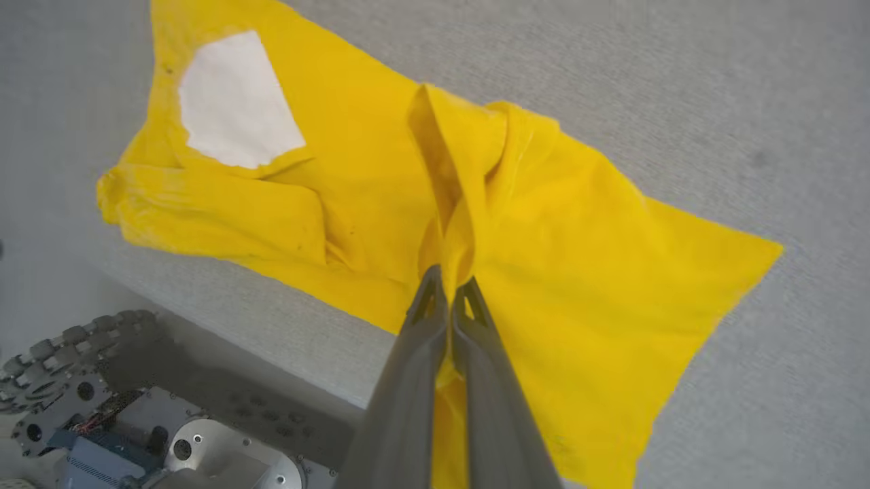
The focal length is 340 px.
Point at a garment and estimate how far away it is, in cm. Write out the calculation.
Pixel: (345, 178)
Edges: (153, 79), (684, 366)
Span in the image = √((684 - 153)² + (366 - 79)²) = 604 px
Actual span ≈ 32.6 cm
Depth = focal length · actual span / span in the image = 340 · 32.6 / 604 = 18.4 cm
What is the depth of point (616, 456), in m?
0.18
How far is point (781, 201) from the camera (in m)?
0.18
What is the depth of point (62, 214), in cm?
20.8
